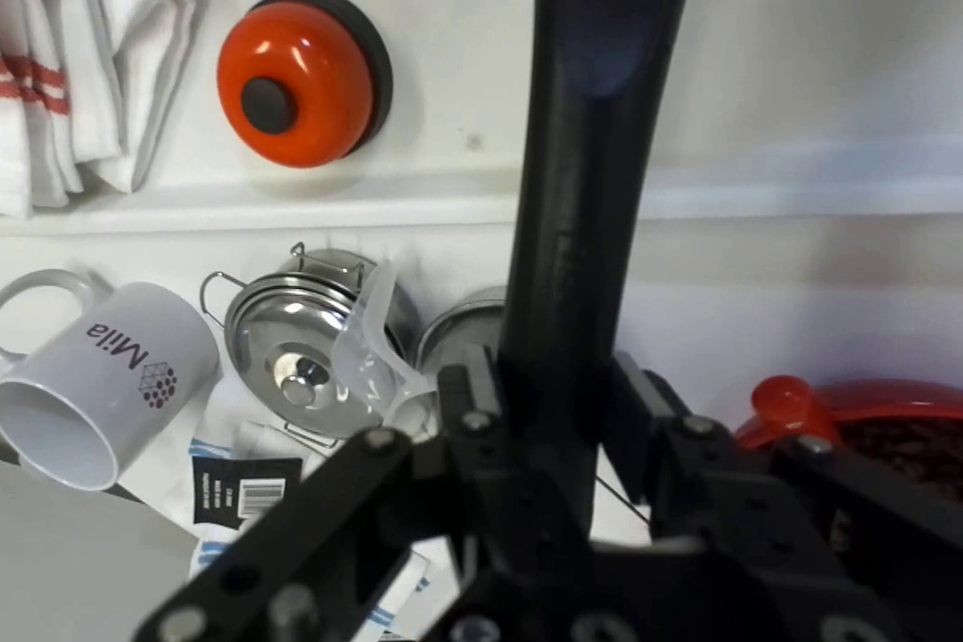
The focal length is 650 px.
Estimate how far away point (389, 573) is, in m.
0.120
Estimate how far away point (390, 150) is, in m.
0.292
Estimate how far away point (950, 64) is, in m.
0.211
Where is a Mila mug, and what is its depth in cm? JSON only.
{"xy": [130, 366], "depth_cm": 34.4}
